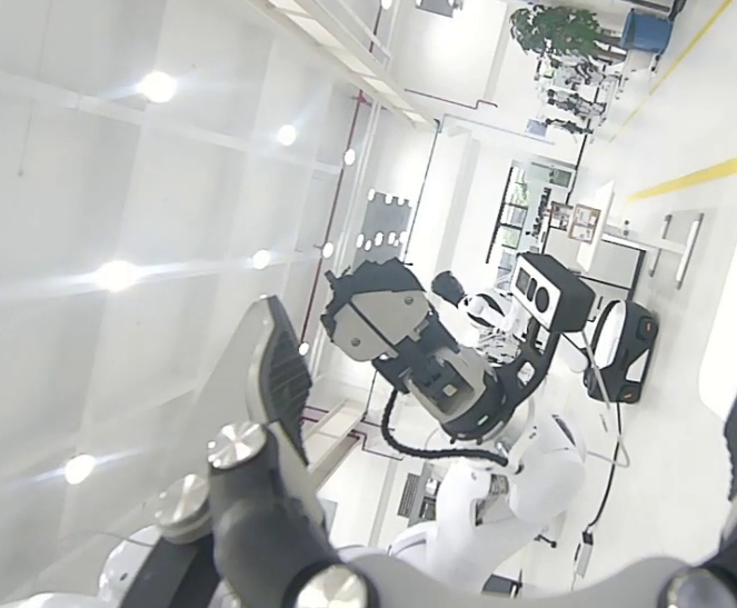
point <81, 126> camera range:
16.9 feet
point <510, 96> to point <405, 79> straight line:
5.6 feet
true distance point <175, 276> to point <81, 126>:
5.8 feet
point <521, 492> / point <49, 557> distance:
22.0 feet
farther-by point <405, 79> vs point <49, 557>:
5.3 feet
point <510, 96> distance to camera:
22.7 feet
